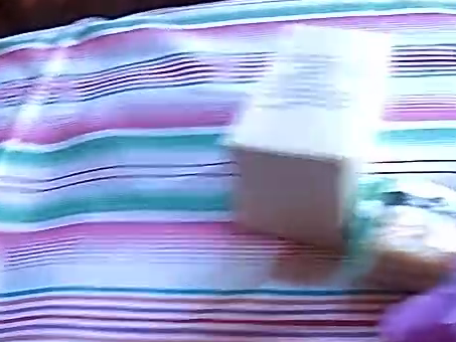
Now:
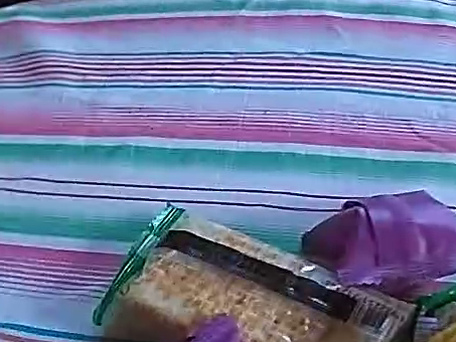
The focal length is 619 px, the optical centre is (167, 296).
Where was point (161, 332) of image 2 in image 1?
[408, 276]
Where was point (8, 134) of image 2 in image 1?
[181, 127]
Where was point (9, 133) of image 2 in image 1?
[181, 126]
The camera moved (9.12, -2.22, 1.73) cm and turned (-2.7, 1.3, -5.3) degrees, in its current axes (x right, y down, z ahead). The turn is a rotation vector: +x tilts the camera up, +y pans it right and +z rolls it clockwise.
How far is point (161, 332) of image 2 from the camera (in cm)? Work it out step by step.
Match in image 1: (408, 276)
Lens distortion: too large to triangulate
Estimated depth ~ 20.5 cm
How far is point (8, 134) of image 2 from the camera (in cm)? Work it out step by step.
Match in image 1: (181, 127)
Lens distortion: too large to triangulate
Estimated depth ~ 30.4 cm
